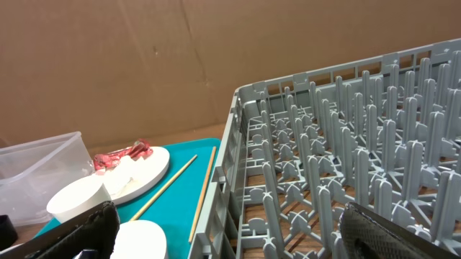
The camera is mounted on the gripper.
<question>Which way does the white bowl near [85, 193] travel if it's shoved outward, away from the photo's middle, right or left?</question>
<answer>left</answer>
<question>With pixel x increasing to the right, is the white bowl near [85, 193]'s x-coordinate minus the image centre's x positive or negative?</question>
<answer>negative</answer>
